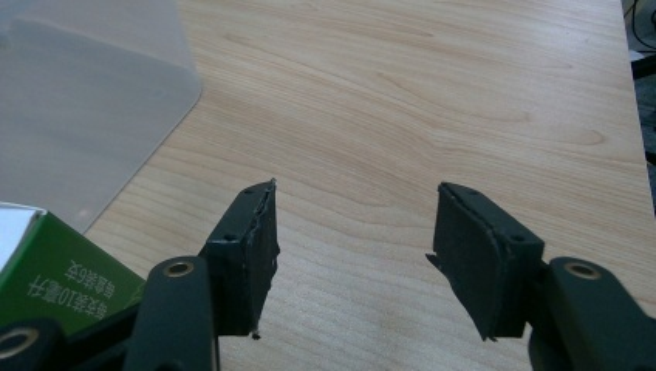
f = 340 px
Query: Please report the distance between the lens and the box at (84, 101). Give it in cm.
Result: around 13.9 cm
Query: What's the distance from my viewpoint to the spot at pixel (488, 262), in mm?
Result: around 73 mm
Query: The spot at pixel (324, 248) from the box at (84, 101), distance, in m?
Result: around 0.120 m
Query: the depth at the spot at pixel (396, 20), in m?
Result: around 0.258 m
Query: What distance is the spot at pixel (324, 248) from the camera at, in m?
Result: around 0.158 m
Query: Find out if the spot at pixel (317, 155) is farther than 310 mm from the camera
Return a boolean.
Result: false
